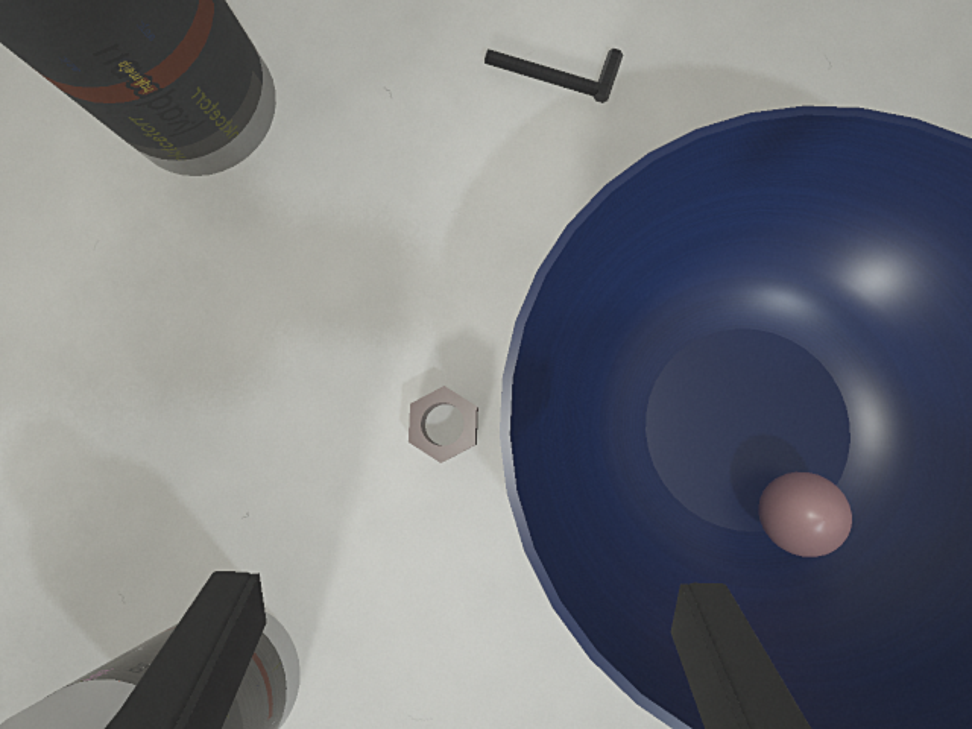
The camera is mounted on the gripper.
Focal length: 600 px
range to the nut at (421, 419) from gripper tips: 11.5 centimeters.
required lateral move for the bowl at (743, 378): Right.
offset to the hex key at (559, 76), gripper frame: Right: 3.5 centimeters, up: 10.5 centimeters, forward: 18.9 centimeters.
